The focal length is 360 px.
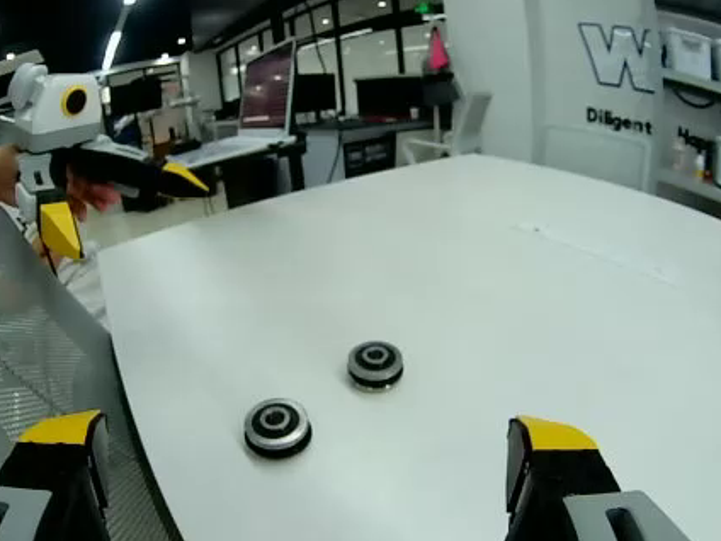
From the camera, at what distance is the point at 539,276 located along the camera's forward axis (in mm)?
409

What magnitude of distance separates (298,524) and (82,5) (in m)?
4.13

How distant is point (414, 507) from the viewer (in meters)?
0.18

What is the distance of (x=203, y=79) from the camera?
13.381ft

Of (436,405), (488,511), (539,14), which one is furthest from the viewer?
(539,14)

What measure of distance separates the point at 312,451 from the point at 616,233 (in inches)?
23.90

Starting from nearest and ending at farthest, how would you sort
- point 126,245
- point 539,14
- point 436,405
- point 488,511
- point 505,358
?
point 488,511, point 436,405, point 505,358, point 126,245, point 539,14

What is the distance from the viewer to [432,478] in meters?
0.19

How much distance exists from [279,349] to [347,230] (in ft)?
0.93

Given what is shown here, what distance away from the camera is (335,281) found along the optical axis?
414mm

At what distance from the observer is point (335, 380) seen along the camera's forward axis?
0.27m

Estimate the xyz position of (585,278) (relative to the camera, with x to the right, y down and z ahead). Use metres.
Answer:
(0.292, 0.015, 0.399)

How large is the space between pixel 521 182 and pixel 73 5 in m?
3.96

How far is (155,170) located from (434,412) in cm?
29.5

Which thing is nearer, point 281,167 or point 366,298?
point 366,298

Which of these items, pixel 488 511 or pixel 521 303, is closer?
pixel 488 511

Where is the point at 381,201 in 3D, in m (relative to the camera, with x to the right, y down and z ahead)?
(0.042, -0.131, 0.680)

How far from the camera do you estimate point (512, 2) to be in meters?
1.50

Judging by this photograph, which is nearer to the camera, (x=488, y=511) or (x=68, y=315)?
(x=488, y=511)

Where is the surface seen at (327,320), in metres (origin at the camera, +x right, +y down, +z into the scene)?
(-0.031, 0.049, 0.345)

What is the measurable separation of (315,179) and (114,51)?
3.70 meters

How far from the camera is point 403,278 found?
0.42 meters

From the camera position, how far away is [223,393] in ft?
0.84
